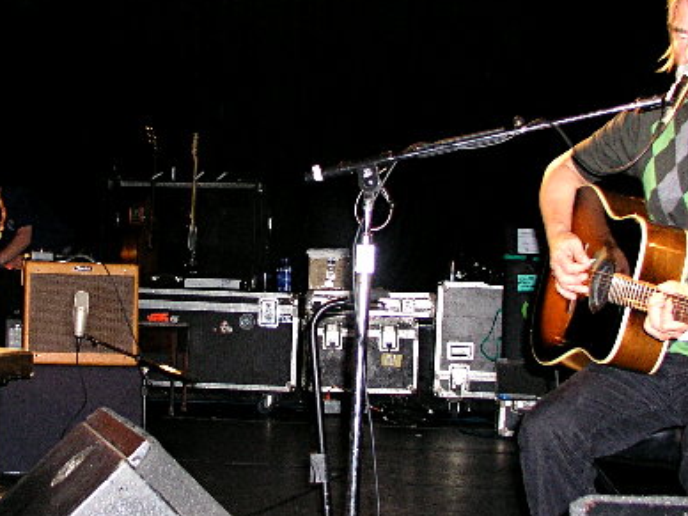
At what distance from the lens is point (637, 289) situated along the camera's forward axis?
2.86 metres

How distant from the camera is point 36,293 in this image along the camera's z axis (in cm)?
575

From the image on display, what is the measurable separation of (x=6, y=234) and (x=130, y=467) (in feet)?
21.7

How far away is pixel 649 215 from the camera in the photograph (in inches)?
122

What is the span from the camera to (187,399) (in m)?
7.88

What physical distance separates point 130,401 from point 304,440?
1.58 metres

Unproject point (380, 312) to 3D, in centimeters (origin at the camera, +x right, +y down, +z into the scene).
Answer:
(32, 49, 789)

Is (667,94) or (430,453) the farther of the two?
(430,453)

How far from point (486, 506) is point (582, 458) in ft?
7.12

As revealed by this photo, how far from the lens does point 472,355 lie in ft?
25.5

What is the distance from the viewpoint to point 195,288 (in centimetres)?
789

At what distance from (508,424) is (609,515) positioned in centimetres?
594

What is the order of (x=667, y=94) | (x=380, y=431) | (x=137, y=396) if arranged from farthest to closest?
(x=380, y=431) > (x=137, y=396) > (x=667, y=94)

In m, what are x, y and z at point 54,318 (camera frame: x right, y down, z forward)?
(-1.92, 0.40, 5.74)

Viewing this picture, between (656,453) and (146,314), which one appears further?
(146,314)

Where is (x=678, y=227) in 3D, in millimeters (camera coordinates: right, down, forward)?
(1112, -101, 2972)

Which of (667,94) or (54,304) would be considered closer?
(667,94)

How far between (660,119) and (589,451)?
3.75 feet

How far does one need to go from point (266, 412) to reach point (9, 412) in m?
2.91

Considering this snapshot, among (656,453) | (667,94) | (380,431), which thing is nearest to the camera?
(667,94)

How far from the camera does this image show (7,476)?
5207mm

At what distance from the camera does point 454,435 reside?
7.17 metres

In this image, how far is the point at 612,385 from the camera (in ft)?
9.44
